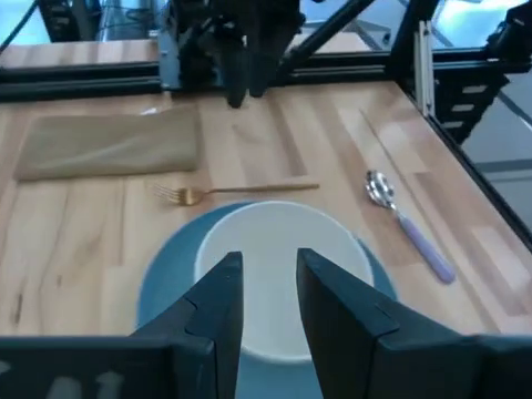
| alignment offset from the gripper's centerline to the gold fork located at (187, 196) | left 7.1 cm; down 9.1 cm |
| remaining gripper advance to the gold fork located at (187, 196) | 33.5 cm |
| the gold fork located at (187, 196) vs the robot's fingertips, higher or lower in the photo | higher |
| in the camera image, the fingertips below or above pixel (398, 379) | above |
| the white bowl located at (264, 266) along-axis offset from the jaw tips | 21.4 cm |
